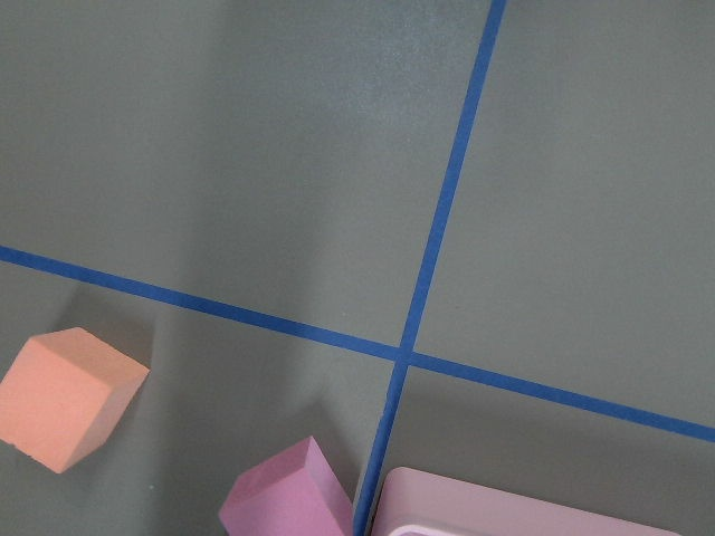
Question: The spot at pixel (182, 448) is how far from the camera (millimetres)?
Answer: 368

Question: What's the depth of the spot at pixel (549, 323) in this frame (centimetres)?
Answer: 36.9

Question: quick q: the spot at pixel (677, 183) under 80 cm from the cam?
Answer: Yes

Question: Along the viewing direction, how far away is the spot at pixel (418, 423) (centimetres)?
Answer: 37.0

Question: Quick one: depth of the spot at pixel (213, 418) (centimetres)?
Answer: 36.8

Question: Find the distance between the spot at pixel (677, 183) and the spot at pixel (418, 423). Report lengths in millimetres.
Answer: 253

